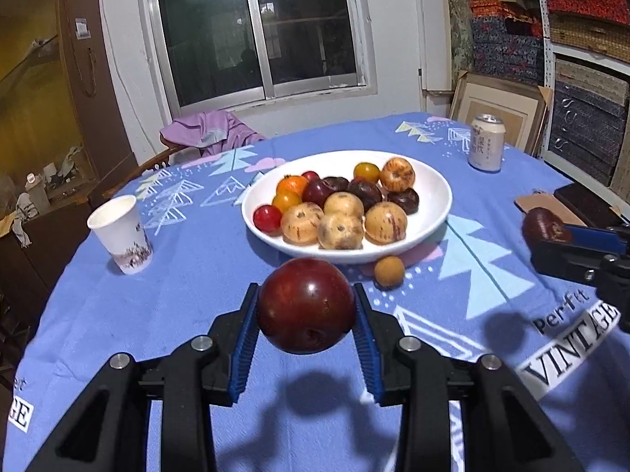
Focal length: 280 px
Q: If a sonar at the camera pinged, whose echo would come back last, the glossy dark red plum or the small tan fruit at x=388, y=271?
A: the small tan fruit
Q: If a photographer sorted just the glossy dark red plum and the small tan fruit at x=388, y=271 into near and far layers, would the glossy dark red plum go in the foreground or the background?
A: the foreground
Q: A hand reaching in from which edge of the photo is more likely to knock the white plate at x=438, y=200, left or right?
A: right
